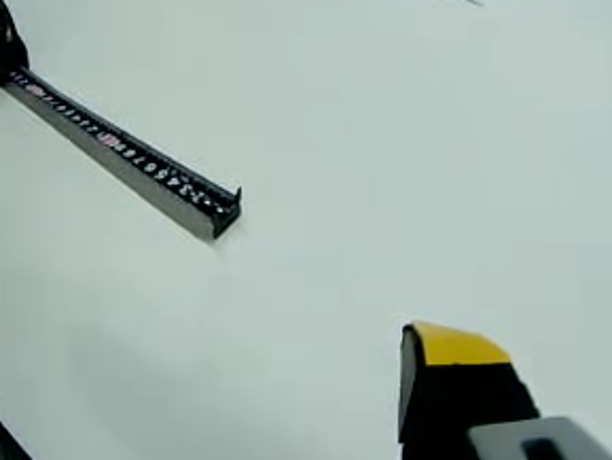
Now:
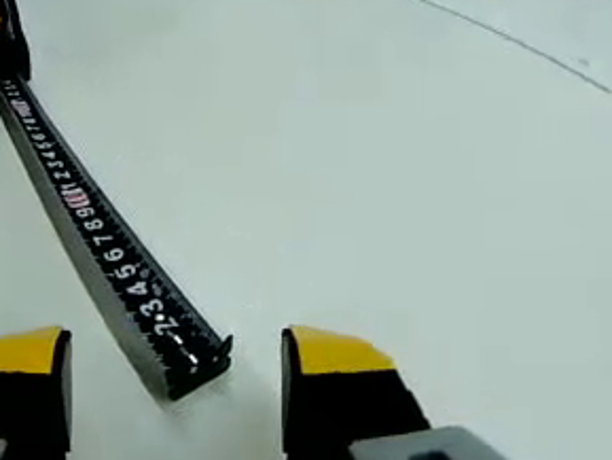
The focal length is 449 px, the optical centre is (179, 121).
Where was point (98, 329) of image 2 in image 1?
[153, 216]
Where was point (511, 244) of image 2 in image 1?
[402, 120]
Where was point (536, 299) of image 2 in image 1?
[426, 151]
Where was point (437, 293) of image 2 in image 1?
[355, 155]
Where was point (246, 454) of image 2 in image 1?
[267, 263]
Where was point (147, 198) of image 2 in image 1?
[153, 132]
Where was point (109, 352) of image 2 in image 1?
[165, 228]
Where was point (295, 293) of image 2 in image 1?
[266, 168]
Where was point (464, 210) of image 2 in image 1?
[366, 103]
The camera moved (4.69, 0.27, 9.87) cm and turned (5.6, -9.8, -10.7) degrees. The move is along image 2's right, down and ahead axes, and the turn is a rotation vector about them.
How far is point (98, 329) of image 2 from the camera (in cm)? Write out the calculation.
Same point in image 1: (153, 216)
Lens distortion: too large to triangulate
Depth ≈ 15.7 cm
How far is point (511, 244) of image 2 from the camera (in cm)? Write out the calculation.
Same point in image 1: (402, 120)
Lens distortion: too large to triangulate
Depth ≈ 16.7 cm
